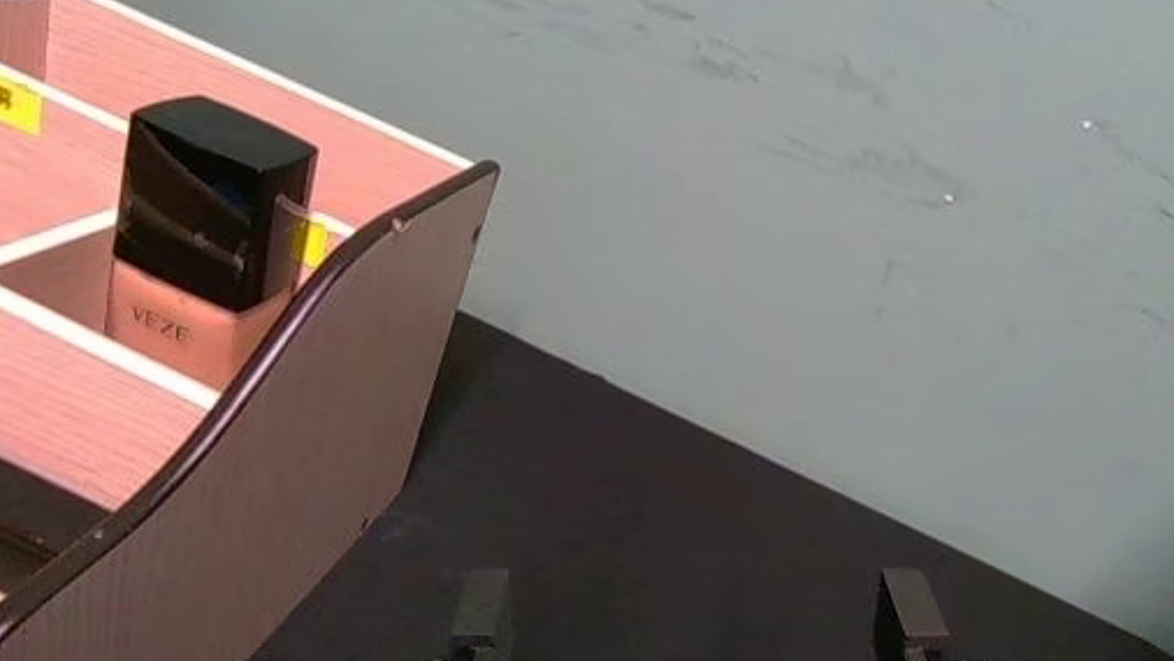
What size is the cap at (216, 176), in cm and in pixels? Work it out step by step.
Physical size ≈ 4.9 cm
Endpoints: (197, 296), (228, 106)
Size in pixels = sqrt((228 - 197)^2 + (296 - 106)^2) = 193 px
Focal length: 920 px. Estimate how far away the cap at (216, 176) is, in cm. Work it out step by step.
Distance from the camera = focal length * physical size / size in pixels = 920 * 4.9 / 193 = 23.4 cm
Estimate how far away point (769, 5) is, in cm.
40.1
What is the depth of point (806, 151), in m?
0.419
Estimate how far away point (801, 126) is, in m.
0.416
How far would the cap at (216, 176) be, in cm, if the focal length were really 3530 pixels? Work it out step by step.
Distance from the camera = focal length * physical size / size in pixels = 3530 * 4.9 / 193 = 89.6 cm
